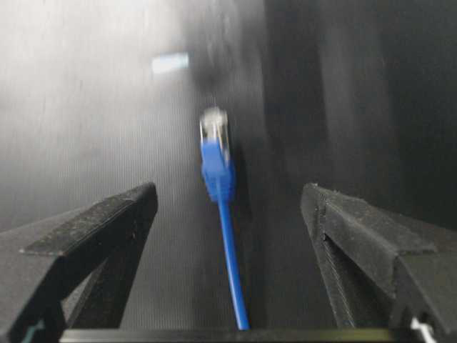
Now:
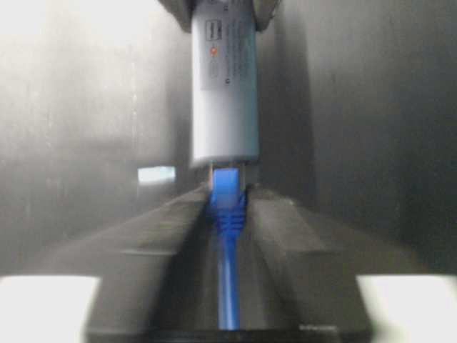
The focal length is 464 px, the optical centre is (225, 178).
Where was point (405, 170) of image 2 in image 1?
[448, 25]
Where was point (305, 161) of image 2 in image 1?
[335, 26]
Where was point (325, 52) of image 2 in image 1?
out of view
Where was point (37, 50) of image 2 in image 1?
out of view
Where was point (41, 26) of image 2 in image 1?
out of view
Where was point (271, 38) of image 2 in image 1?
out of view
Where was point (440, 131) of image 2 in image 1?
out of view
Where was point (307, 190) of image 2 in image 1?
[338, 55]
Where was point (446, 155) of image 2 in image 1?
out of view
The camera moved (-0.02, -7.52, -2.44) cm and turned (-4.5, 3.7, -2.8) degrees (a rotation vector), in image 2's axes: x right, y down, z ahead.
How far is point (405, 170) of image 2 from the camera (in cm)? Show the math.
Match in image 1: (448, 25)
Lens distortion: small
With the camera's turn undone = (448, 25) rotated by (4.5, -3.7, 2.8) degrees = (426, -1)
Shift in y = -1 − 170 = -171 px
Pixels from centre = -1 − 178 = -179 px
Depth = (focal length × move down − pixels from centre × move ahead) / shift = (464 × (-7.52) − (-179) × (-2.44)) / (-171) = (-3489.28 − 436.76) / (-171) = -3926.04 / (-171) = 23.0 cm
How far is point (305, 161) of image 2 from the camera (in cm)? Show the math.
Match in image 1: (335, 26)
Lens distortion: small
With the camera's turn undone = (335, 26) rotated by (4.5, -3.7, 2.8) degrees = (315, -8)
Shift in y = -8 − 161 = -169 px
Pixels from centre = -8 − 178 = -186 px
Depth = (focal length × move down − pixels from centre × move ahead) / shift = (464 × (-7.52) − (-186) × (-2.44)) / (-169) = (-3489.28 − 453.84) / (-169) = -3943.12 / (-169) = 23.3 cm
